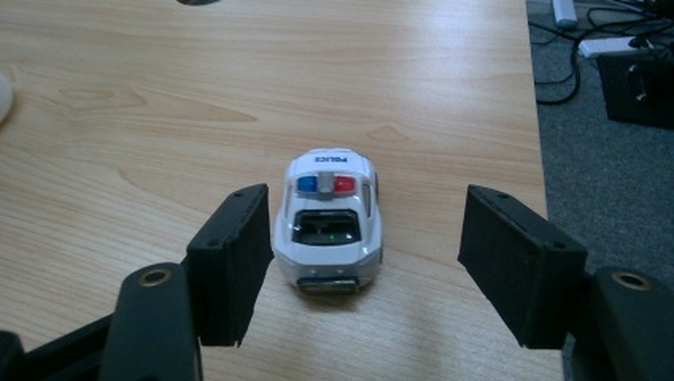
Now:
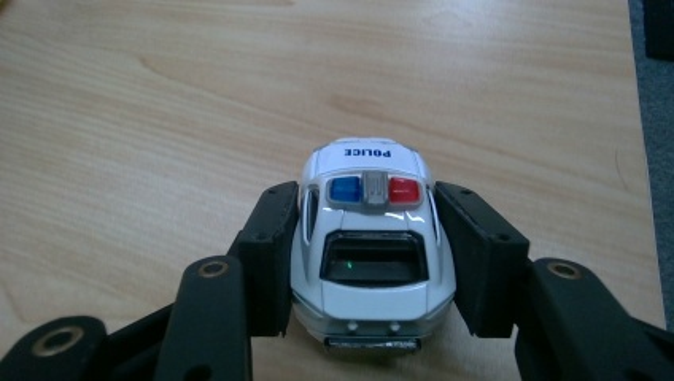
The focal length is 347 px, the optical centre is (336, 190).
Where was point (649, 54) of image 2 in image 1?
[611, 117]
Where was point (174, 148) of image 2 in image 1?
[143, 258]
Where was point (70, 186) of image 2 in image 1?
[44, 297]
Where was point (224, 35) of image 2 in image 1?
[196, 149]
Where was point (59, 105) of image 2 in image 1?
[44, 216]
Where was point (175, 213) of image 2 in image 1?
hidden
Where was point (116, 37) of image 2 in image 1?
[102, 151]
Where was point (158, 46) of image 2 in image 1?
[137, 160]
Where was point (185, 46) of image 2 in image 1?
[161, 160]
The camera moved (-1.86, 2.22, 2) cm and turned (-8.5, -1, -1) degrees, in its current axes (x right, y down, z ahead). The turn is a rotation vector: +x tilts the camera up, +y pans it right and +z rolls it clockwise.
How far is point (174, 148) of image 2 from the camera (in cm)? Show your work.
In image 1: (143, 258)
Lens distortion: small
Without the rotation = (143, 258) rotated by (8.5, 1, 1) degrees = (153, 202)
Disparity in y = 202 - 148 = 54 px
Pixels from centre = 202 - 190 = 12 px
Depth = (focal length * move down - pixels from centre * move ahead) / disparity = (347 * 2.22 - 12 * 2) / 54 = (770.34 - 24) / 54 = 746.34 / 54 = 13.8 cm
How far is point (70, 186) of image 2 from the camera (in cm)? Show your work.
In image 1: (44, 297)
Lens distortion: small
Without the rotation = (44, 297) rotated by (8.5, 1, 1) degrees = (62, 237)
Disparity in y = 237 - 186 = 51 px
Pixels from centre = 237 - 190 = 47 px
Depth = (focal length * move down - pixels from centre * move ahead) / disparity = (347 * 2.22 - 47 * 2) / 51 = (770.34 - 94) / 51 = 676.34 / 51 = 13.3 cm
